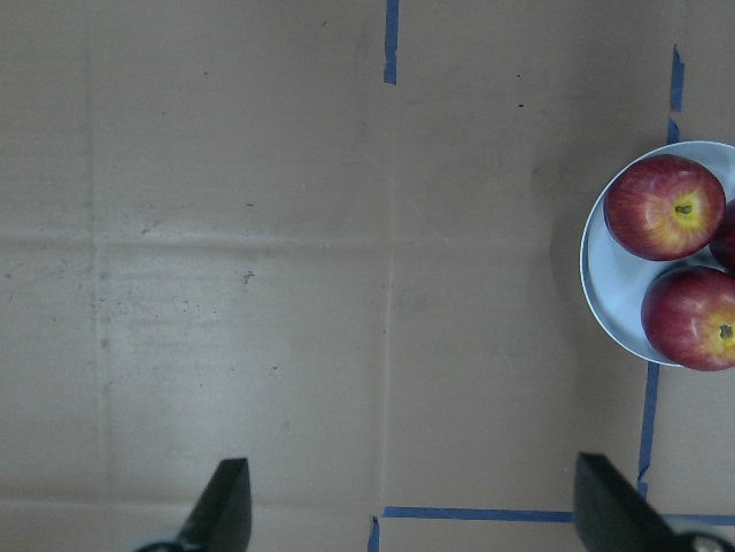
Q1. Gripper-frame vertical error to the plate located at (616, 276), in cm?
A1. 3.1 up

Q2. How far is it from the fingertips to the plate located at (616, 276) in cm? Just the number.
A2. 35.0

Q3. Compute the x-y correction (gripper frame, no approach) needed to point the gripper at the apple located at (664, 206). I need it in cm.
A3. 19.7 right / 8.7 up

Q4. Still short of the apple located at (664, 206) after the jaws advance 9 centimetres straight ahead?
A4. Yep.

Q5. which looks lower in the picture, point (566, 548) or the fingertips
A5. Point (566, 548).

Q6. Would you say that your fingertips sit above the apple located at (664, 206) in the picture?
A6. Nope.

